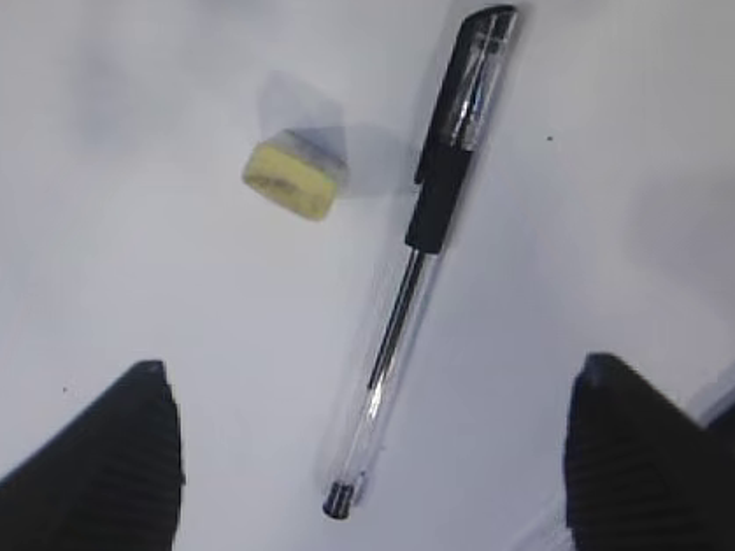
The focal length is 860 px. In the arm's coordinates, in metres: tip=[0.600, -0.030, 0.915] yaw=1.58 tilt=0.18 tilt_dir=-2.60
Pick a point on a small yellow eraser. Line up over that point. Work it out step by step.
Small yellow eraser: pixel (292, 172)
Spot straight below the gripper: (397, 176)
Offset right in the image ≈ -0.024 m
Offset up in the image ≈ 0.007 m
Image right, in the arm's axes = (cos(yaw), sin(yaw)) = (cos(1.58), sin(1.58)) = (-0.009, 1.000)
Image up, in the arm's axes = (-sin(yaw), cos(yaw)) = (-1.000, -0.009)
Move = offset right · image right + offset up · image up = -0.024 · (-0.009, 1.000) + 0.007 · (-1.000, -0.009) = (-0.007, -0.024) m
Goal = tip + move = (0.600, -0.030) + (-0.007, -0.024) = (0.593, -0.054) m
Distance to move = √((-0.007)² + (-0.024)²) = 0.025 m
Lined up to begin with (within 0.02 m)? 0.025 ≥ 0.02, so no
